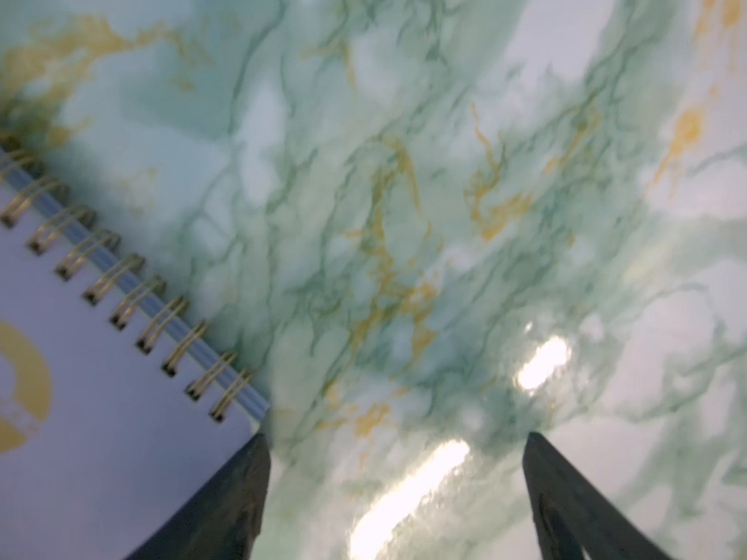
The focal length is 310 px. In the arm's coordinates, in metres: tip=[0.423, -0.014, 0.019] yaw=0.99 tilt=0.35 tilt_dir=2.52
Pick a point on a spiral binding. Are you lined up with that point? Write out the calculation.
Spiral binding: at (18, 159)
Spot straight below the gripper: (390, 438)
Offset right in the picture ≈ -0.103 m
Offset up in the picture ≈ 0.079 m
Picture right, in the arm's axes = (cos(yaw), sin(yaw)) = (cos(0.99), sin(0.99)) = (0.549, 0.836)
Picture up, in the arm's axes = (-sin(yaw), cos(yaw)) = (-0.836, 0.549)
Move = offset right × picture right + offset up × picture up = -0.103 × (0.549, 0.836) + 0.079 × (-0.836, 0.549) = (-0.123, -0.043) m
Goal = tip + move = (0.423, -0.014) + (-0.123, -0.043) = (0.300, -0.057) m
Length of the move = √((-0.123)² + (-0.043)²) = 0.130 m
Lined up (within 0.02 m)? 0.130 ≥ 0.02, so no
